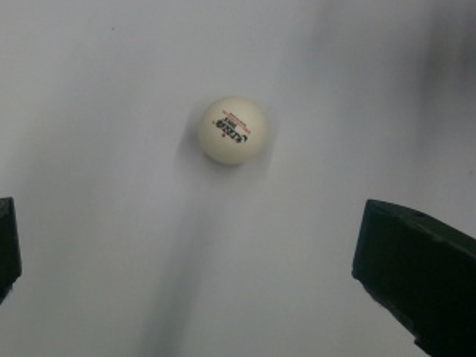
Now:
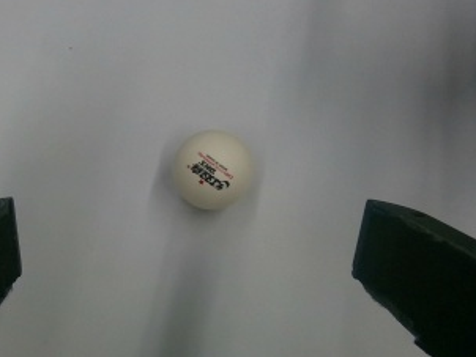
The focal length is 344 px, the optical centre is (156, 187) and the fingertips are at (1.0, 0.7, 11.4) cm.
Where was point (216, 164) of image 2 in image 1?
[237, 120]
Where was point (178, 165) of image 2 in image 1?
[205, 122]
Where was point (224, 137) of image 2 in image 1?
[244, 101]
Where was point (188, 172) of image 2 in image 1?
[213, 127]
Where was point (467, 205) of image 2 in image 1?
[453, 176]
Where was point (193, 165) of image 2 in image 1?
[217, 121]
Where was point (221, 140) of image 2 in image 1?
[241, 104]
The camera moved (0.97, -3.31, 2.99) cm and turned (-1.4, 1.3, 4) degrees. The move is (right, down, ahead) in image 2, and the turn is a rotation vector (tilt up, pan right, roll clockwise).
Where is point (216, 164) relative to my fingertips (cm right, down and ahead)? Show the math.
Match in image 1: (237, 120)
Lens distortion: small
Without the rotation = (237, 120) rotated by (1.4, -1.3, -4) degrees = (224, 106)
Shift in y = 106 − 164 = -58 px
Pixels from centre = 106 − 187 = -81 px
Depth = (focal length × move down − pixels from centre × move ahead) / shift = (344 × (-3.31) − (-81) × 2.99) / (-58) = (-1138.64 − (-242.19)) / (-58) = -896.45 / (-58) = 15.5 cm
Right of the camera = (x − centre x) × depth / focal length = (216 − 156) × 15.5 / 344 = 2.7 cm
Down from the camera = (y − centre y) × depth / focal length = (164 − 187) × 15.5 / 344 = -1.0 cm
From the fingertips = (right, down, depth) − fingertips = (2.7, -1.0, 15.5) − (1.0, 0.7, 11.4) = (1.7, -1.7, 4.1) cm
Between the fingers? no
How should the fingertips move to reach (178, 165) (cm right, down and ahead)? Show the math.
Match in image 1: (205, 122)
Lens distortion: small
Without the rotation = (205, 122) rotated by (1.4, -1.3, -4) degrees = (192, 110)
Shift in y = 110 − 165 = -55 px
Pixels from centre = 110 − 187 = -77 px
Depth = (focal length × move down − pixels from centre × move ahead) / shift = (344 × (-3.31) − (-77) × 2.99) / (-55) = (-1138.64 − (-230.23)) / (-55) = -908.41 / (-55) = 16.5 cm
Right of the camera = (x − centre x) × depth / focal length = (178 − 156) × 16.5 / 344 = 1.1 cm
Down from the camera = (y − centre y) × depth / focal length = (165 − 187) × 16.5 / 344 = -1.1 cm
From the fingertips = (right, down, depth) − fingertips = (1.1, -1.1, 16.5) − (1.0, 0.7, 11.4) = (0.1, -1.8, 5.1) cm
Between the fingers? no
